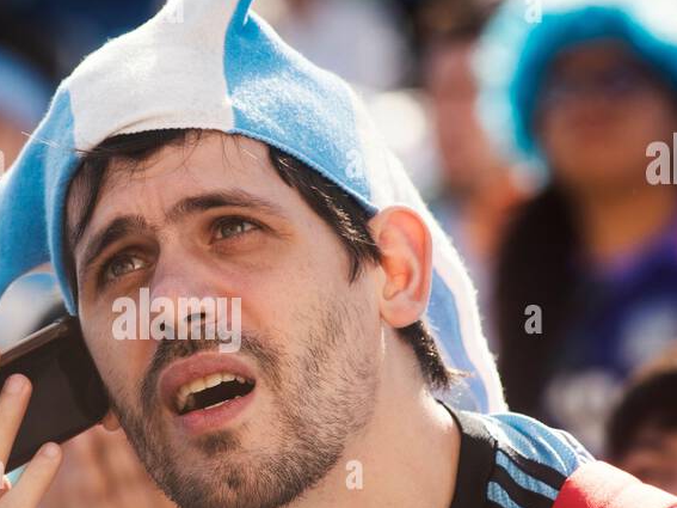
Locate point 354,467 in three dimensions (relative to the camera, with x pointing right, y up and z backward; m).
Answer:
(0.02, -0.27, -2.11)

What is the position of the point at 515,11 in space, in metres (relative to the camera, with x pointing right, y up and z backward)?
(0.41, 0.57, -4.07)

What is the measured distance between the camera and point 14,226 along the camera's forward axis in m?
2.14

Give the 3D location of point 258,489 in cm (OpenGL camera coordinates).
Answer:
(-10, -29, -205)

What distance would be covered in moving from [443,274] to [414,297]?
0.21ft

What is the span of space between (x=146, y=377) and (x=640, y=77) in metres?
1.90

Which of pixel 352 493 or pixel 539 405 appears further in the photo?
pixel 539 405

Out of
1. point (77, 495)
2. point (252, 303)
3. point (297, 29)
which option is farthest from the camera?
point (297, 29)

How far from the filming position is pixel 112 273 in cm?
209

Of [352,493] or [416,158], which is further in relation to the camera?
[416,158]

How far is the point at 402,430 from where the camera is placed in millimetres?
2146

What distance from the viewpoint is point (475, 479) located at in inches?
84.3

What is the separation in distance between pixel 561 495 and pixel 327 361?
0.33m

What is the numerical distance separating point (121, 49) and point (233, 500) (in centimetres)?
58

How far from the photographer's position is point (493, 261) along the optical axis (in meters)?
3.64

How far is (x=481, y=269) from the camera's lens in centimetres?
392

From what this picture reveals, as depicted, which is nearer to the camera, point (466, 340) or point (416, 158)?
point (466, 340)

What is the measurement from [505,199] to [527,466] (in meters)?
2.07

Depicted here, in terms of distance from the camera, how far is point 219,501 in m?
2.06

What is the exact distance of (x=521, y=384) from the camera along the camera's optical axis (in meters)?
2.64

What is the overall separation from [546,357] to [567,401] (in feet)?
1.03

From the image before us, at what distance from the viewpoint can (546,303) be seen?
3.40 meters

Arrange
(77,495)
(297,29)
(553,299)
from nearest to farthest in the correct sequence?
(77,495)
(553,299)
(297,29)
